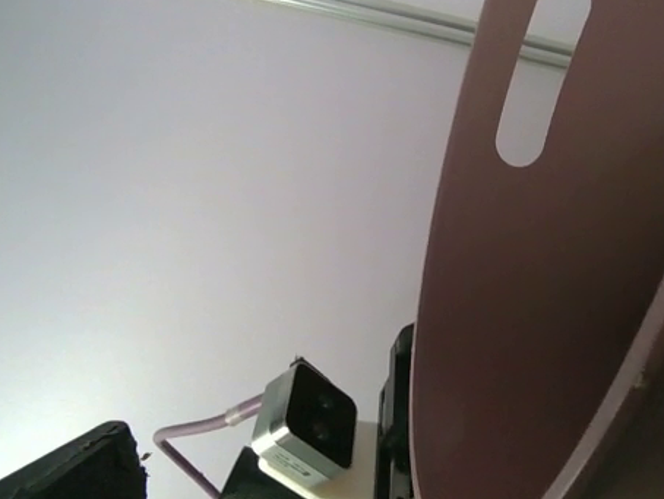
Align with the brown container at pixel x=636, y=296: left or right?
right
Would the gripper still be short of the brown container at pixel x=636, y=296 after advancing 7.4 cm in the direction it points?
yep
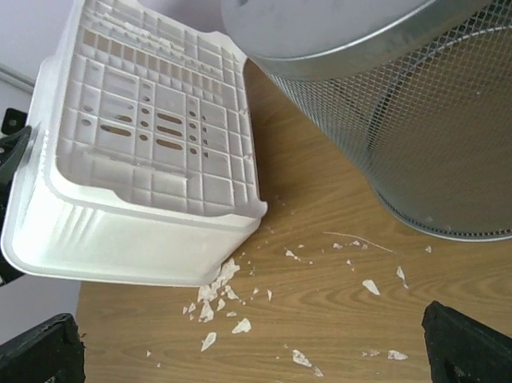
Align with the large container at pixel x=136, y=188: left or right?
left
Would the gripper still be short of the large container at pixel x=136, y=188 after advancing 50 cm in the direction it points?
nope
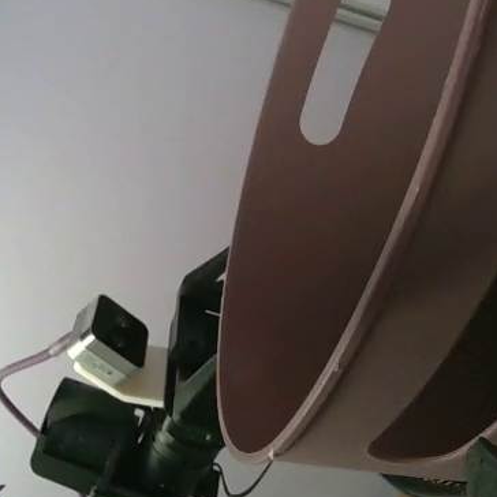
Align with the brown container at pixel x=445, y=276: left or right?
right
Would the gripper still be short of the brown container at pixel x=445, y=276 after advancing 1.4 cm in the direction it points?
yep
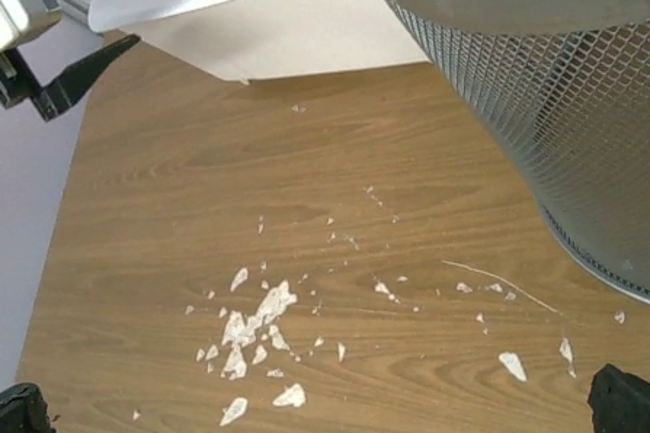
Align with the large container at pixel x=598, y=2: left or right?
right
